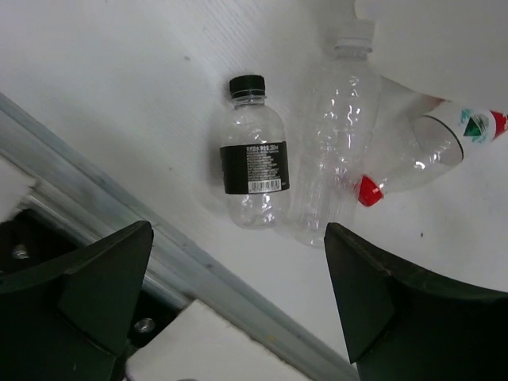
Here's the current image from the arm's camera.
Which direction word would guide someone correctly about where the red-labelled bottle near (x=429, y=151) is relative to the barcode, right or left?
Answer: right
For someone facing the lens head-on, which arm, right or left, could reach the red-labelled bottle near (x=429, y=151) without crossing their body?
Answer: left
